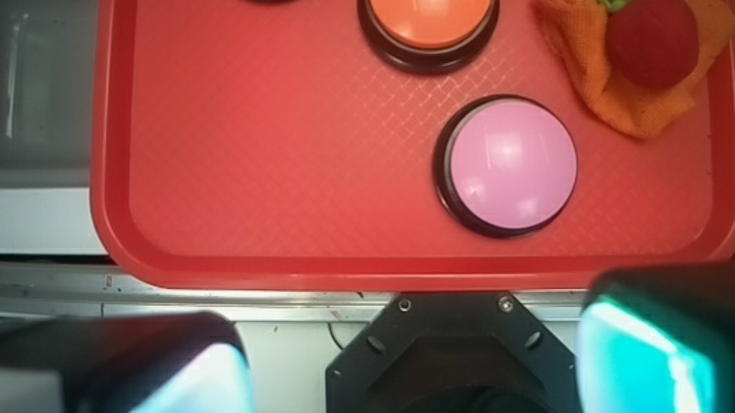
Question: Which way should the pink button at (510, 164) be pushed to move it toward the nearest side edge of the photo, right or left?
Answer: right

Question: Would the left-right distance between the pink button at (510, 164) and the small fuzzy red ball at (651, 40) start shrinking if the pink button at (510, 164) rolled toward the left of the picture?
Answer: no

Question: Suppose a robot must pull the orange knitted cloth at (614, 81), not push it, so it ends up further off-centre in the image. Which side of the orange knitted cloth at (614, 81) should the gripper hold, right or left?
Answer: right

